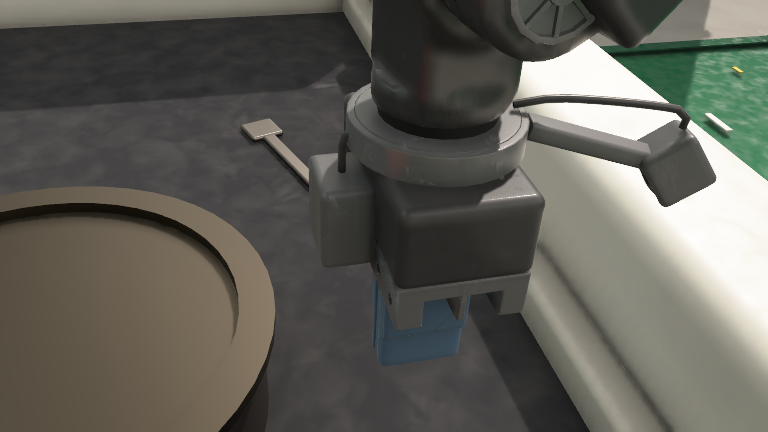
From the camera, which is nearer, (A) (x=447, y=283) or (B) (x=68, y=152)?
(A) (x=447, y=283)

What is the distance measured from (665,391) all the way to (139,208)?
46.4cm

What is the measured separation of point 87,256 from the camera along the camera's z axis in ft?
1.963

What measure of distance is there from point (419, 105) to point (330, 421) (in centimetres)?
40.0

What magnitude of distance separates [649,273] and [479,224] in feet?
1.136

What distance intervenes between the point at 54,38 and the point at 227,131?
45.0cm

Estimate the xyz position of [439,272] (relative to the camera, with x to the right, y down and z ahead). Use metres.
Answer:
(0.020, 0.020, 0.256)

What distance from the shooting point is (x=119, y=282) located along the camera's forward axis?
0.574 meters

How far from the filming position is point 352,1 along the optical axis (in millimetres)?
1289

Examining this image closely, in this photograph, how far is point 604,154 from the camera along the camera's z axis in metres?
0.283

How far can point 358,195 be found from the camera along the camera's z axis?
10.54 inches

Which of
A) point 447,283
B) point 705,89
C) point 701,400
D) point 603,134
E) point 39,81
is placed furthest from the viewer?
point 705,89

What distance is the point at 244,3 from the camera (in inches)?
51.40

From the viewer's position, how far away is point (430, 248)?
24.8cm

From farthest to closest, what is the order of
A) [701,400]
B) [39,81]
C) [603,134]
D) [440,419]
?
[39,81]
[440,419]
[701,400]
[603,134]

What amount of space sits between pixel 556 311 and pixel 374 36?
0.434 meters

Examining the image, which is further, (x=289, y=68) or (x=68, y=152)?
(x=289, y=68)

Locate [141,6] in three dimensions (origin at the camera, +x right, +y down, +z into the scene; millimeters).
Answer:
(-427, -369, 1264)

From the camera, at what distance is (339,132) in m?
0.973

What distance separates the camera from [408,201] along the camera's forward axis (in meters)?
0.244

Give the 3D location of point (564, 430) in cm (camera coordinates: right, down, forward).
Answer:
(14.7, 17.4, 58.4)

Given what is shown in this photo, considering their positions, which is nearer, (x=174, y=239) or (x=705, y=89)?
(x=174, y=239)

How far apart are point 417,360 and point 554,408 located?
308 millimetres
